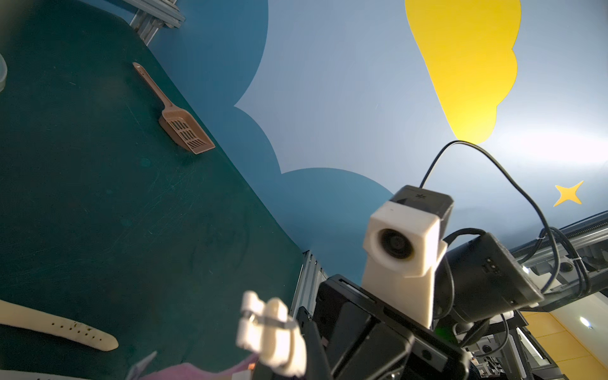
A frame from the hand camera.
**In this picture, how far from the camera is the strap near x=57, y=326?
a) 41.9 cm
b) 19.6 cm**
b) 19.6 cm

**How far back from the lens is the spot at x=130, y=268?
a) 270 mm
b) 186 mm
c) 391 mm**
a) 270 mm

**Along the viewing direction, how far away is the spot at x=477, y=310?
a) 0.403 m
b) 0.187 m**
b) 0.187 m

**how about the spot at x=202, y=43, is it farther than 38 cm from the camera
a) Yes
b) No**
a) Yes

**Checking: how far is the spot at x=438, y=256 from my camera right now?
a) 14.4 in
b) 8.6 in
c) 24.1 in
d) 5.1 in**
d) 5.1 in

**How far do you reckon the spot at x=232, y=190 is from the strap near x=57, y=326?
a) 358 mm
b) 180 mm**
a) 358 mm

